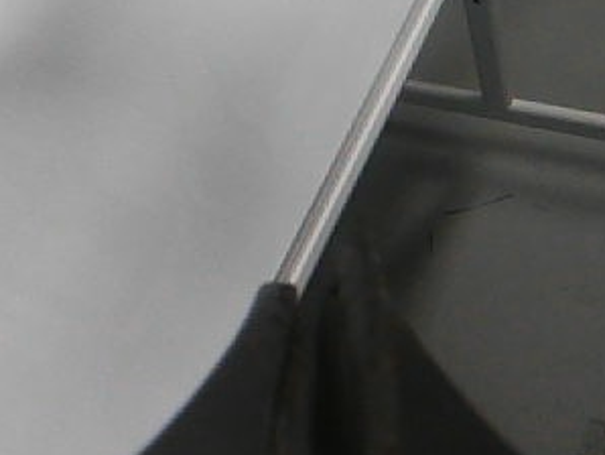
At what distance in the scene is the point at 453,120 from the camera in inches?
54.93

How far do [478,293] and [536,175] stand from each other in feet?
0.613

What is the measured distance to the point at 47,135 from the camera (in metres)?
0.435

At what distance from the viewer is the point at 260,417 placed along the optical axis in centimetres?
9.0

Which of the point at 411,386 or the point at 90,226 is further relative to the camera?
the point at 90,226

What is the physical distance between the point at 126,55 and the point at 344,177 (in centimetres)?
13.7

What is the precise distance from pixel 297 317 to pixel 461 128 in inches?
51.16

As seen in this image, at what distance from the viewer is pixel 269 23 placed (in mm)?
507

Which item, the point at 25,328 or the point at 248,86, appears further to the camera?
the point at 248,86

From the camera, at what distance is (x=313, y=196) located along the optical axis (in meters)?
0.518

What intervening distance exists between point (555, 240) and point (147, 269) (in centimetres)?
88.8

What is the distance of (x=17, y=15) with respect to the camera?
0.430m

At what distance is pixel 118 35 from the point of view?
1.500ft

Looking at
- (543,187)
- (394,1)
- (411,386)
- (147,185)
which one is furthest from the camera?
(543,187)

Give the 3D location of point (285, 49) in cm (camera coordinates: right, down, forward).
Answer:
(-0.9, -9.2, 51.2)

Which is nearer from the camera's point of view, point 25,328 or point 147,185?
point 25,328

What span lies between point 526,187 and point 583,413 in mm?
309

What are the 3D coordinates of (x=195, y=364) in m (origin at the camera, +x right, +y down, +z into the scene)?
(-0.049, 0.063, 0.471)

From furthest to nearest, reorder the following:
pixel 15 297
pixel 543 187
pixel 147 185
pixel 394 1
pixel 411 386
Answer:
pixel 543 187 → pixel 394 1 → pixel 147 185 → pixel 15 297 → pixel 411 386

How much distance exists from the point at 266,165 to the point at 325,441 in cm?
40.0

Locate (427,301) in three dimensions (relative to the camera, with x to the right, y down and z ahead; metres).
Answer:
(0.157, 0.092, 1.261)

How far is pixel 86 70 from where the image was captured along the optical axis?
1.467 ft

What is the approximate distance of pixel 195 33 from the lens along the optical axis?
481mm
